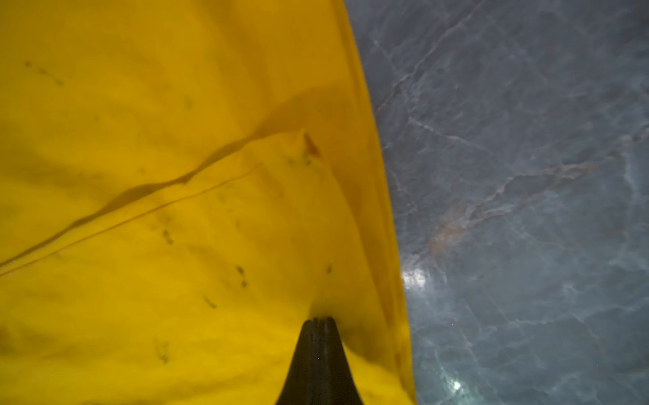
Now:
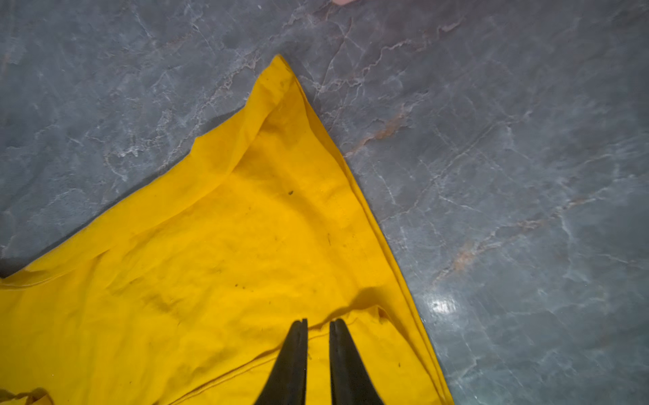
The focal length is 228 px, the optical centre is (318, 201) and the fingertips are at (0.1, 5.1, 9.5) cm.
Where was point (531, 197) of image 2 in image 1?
[579, 117]
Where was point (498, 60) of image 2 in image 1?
out of view
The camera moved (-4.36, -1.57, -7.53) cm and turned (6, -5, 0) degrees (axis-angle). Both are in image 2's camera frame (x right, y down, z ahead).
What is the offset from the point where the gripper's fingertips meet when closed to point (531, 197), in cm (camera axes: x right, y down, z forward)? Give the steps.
Same point in image 1: (579, 117)
Lens distortion: small
Without the rotation = (579, 117) rotated by (-6, 5, 0) degrees = (619, 135)
Disparity in x = 619 − 531 = 88 px
Pixels from centre = 619 − 318 = 301 px
Depth = (focal length × move right − pixels from centre × move ahead) ÷ disparity = (228 × (-4.36) − 301 × (-7.53)) ÷ 88 = (-994.08 − (-2266.53)) ÷ 88 = 1272.45 ÷ 88 = 14.5 cm
Right of the camera ≈ 13.7 cm
Down from the camera ≈ -0.3 cm
From the fingertips = (right, down, depth) − fingertips = (13.7, -0.3, 14.5) − (0.1, 5.1, 9.5) = (13.6, -5.4, 5.0) cm
Would the fingertips close on that exact spot? no
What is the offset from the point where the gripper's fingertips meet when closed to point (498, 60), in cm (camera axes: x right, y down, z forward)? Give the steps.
Same point in image 1: out of view, so can't triangulate
Estimated depth ≈ 13.8 cm
Right of the camera ≈ 11.0 cm
Down from the camera ≈ -8.0 cm
From the fingertips = (right, down, depth) − fingertips = (11.0, -8.0, 13.8) − (0.1, 5.1, 9.5) = (10.9, -13.1, 4.3) cm
Would the fingertips close on that exact spot? no
